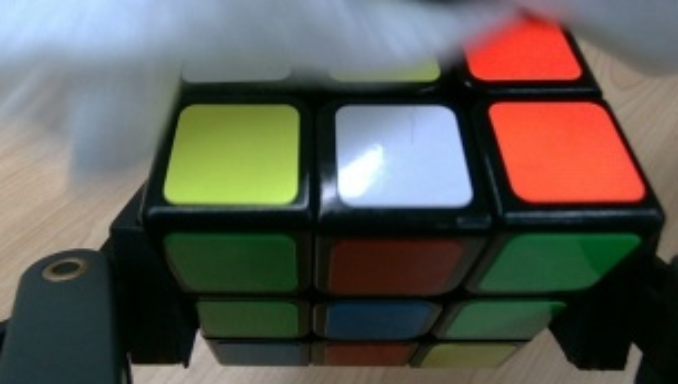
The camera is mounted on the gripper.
The distance between the lens and the surface at (x=305, y=107) is 7 cm.
The z-distance from the camera to the surface at (x=181, y=298) is 8 cm.
The camera's distance to the surface at (x=399, y=192) comes out to 6 cm.
Between the surface at (x=305, y=107) and the surface at (x=232, y=129), the distance is 1 cm.
